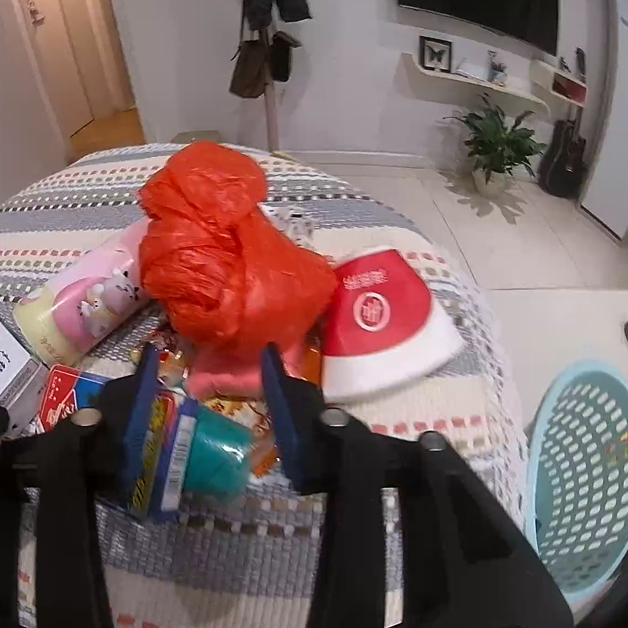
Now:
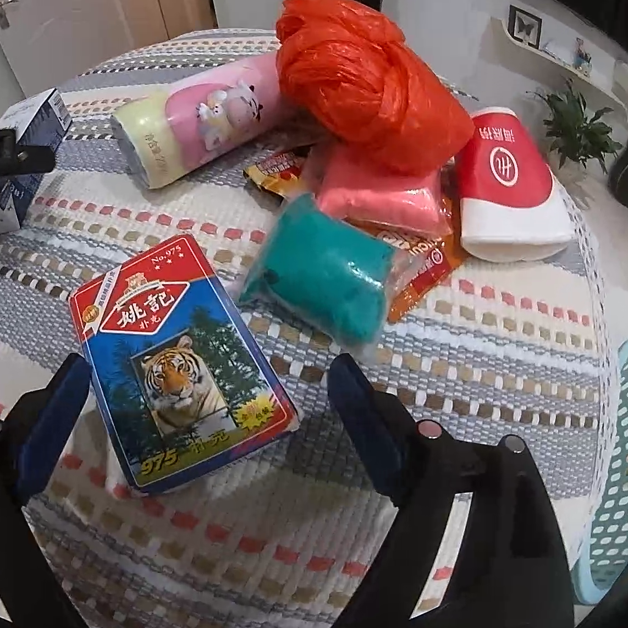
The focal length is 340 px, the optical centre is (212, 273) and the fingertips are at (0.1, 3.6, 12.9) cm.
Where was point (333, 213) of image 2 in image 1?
[201, 394]
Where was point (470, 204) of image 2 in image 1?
[332, 362]
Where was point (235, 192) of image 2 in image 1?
[125, 368]
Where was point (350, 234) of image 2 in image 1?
[209, 427]
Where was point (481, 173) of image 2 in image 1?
[345, 326]
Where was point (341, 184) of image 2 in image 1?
[206, 370]
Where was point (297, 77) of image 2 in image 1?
[149, 290]
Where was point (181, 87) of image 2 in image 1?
[64, 285]
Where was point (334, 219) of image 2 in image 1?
[201, 401]
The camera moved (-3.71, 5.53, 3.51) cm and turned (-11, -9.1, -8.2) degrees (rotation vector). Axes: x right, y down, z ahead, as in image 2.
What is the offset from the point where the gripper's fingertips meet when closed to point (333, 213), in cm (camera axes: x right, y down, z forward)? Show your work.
Same point in image 1: (201, 394)
Lens distortion: too large to triangulate
Estimated depth ≈ 13.9 cm
Right of the camera ≈ 5.2 cm
Down from the camera ≈ -2.6 cm
From the fingertips = (right, down, depth) - fingertips = (5.2, -2.6, 13.9) - (0.1, 3.6, 12.9) = (5.1, -6.2, 1.0) cm
Would closing now pinch that exact spot? no
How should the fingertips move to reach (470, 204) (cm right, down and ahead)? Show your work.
Same point in image 1: (332, 362)
Lens distortion: too large to triangulate
Estimated depth ≈ 11.7 cm
Right of the camera ≈ 11.5 cm
Down from the camera ≈ -3.0 cm
From the fingertips = (right, down, depth) - fingertips = (11.5, -3.0, 11.7) - (0.1, 3.6, 12.9) = (11.4, -6.6, -1.2) cm
Would closing now pinch that exact spot? no
